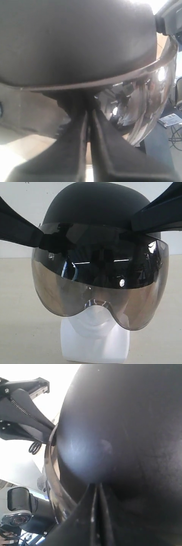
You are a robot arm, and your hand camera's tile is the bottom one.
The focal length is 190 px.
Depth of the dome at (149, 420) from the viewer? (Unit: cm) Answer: 10.1 centimetres.
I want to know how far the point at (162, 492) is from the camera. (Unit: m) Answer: 0.103 metres.
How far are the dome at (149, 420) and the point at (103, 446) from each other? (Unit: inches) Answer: 1.3 inches.
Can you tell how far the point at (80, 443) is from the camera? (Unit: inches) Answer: 4.9 inches.
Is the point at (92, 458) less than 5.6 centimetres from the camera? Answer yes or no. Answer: No.
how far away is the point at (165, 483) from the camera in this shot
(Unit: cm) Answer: 10.1 centimetres.
